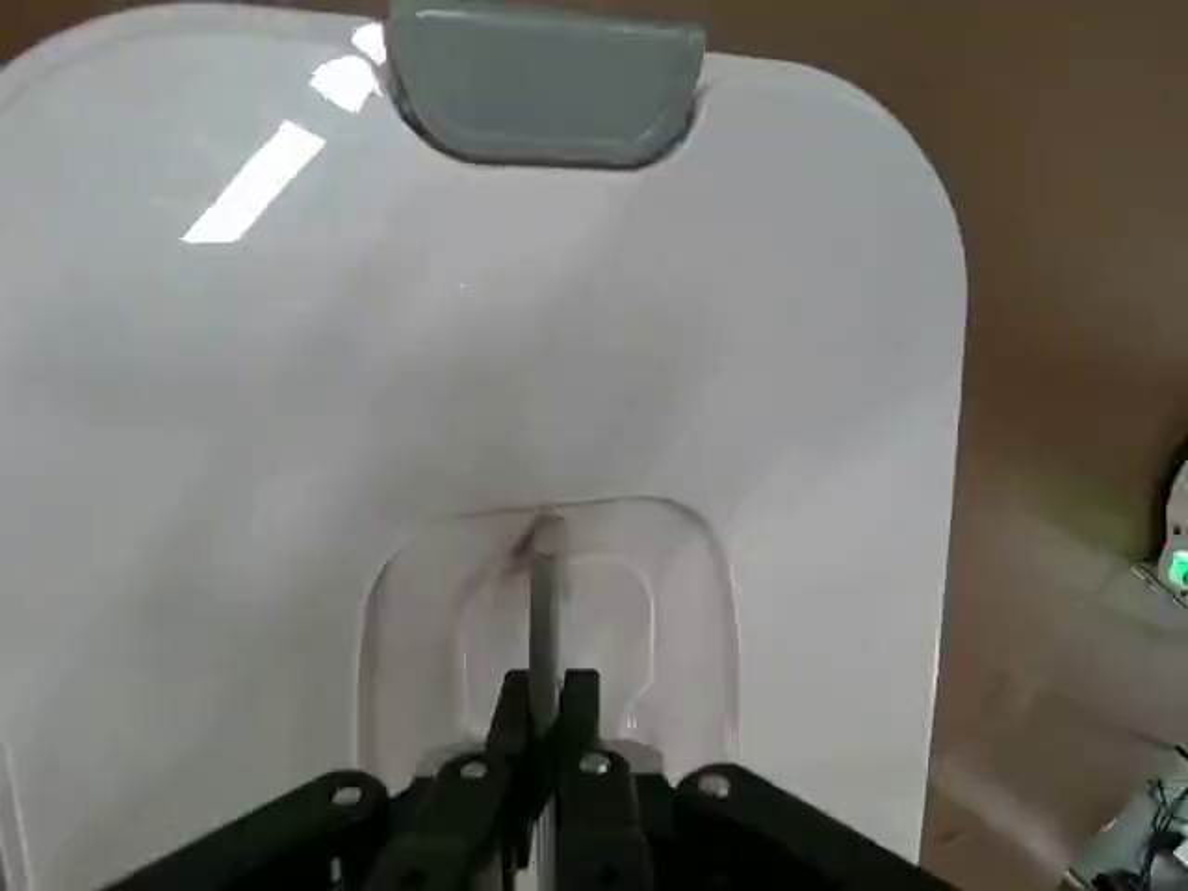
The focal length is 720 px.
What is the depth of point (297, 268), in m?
0.132
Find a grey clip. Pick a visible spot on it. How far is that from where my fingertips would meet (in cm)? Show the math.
Where the fingertips would meet: pixel (557, 700), depth: about 15.6 cm
Grey clip: pixel (509, 84), depth: about 13.5 cm
Forward = object depth - fingertip depth = 13.5 - 15.6 = -2.1 cm
Right of the fingertips: about -0.8 cm
Down from the fingertips: about -12.4 cm
Straight-line distance = sqrt(forward^2 + right^2 + down^2) = sqrt((-2.1)^2 + (-0.8)^2 + (-12.4)^2) = 12.6 cm
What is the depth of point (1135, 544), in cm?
56.8
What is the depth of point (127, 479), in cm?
13.1
